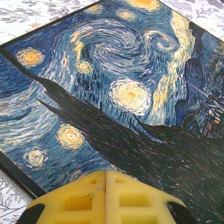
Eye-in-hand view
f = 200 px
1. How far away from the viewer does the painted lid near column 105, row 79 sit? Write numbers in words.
fourteen centimetres
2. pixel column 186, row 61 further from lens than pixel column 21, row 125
yes
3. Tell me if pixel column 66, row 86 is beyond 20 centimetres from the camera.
no
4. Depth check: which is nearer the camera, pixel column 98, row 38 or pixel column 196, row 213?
pixel column 196, row 213
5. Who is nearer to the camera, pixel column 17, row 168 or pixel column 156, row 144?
pixel column 17, row 168
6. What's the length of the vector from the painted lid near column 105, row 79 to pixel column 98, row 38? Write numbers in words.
five centimetres
